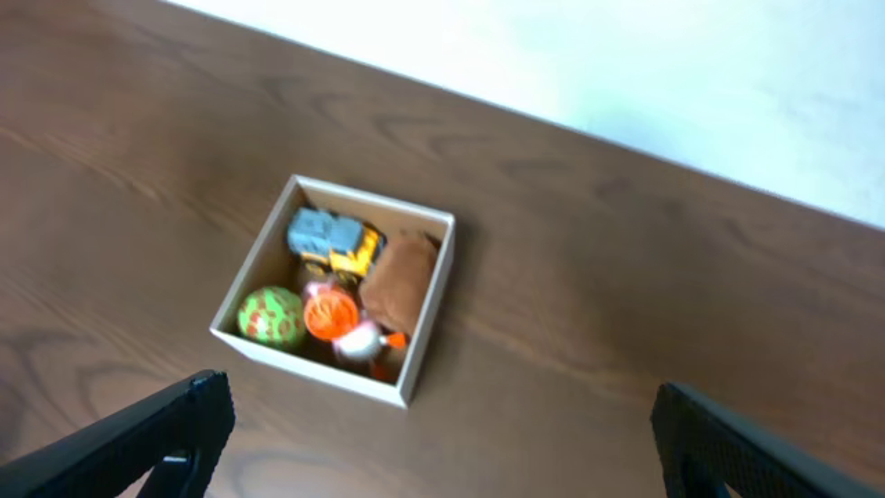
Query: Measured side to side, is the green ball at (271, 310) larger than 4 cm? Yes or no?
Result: yes
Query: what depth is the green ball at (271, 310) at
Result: 16.7 in
